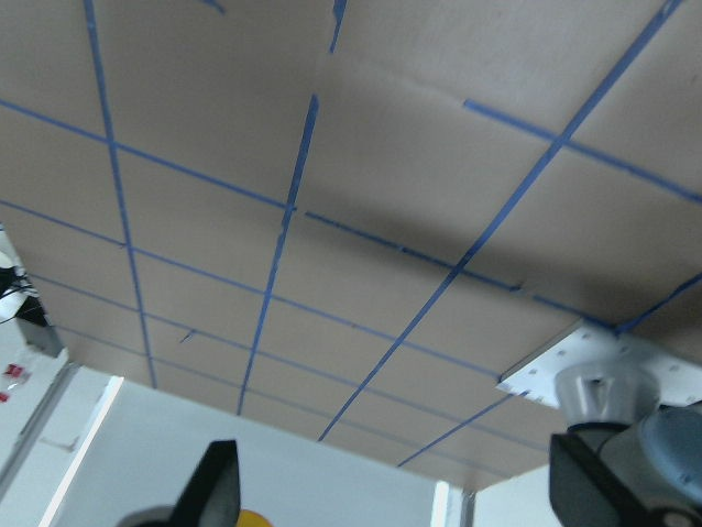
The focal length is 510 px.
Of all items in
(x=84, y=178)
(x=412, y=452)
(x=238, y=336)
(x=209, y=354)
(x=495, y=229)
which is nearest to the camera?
(x=495, y=229)

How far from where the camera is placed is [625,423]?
27.96 inches

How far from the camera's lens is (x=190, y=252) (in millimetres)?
802

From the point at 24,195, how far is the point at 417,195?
60.3cm

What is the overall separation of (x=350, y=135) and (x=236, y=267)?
0.347 m

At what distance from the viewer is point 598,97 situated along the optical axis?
451mm

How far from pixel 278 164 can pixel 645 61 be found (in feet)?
1.252

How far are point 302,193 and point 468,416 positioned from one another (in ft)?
2.150

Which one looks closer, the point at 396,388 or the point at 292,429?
the point at 396,388

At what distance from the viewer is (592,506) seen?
11.9cm

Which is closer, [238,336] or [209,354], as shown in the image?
[238,336]

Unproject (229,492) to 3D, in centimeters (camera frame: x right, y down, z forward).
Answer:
(-3.2, 6.1, 13.5)

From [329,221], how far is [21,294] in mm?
934

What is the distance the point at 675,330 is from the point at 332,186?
49.2 cm

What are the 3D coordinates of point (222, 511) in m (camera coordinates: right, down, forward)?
(-0.032, 0.063, 0.129)

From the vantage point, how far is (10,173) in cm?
73.9

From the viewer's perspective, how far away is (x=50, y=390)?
1286 millimetres

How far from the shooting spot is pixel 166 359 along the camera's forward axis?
1185 mm

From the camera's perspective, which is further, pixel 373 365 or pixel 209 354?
pixel 209 354

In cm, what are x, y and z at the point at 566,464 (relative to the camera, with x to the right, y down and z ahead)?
(5.7, 5.3, 13.4)

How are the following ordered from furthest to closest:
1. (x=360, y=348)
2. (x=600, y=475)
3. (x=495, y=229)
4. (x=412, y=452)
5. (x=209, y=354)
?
(x=412, y=452), (x=209, y=354), (x=360, y=348), (x=495, y=229), (x=600, y=475)

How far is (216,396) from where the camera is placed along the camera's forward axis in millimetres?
1311

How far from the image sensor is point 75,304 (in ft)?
3.465
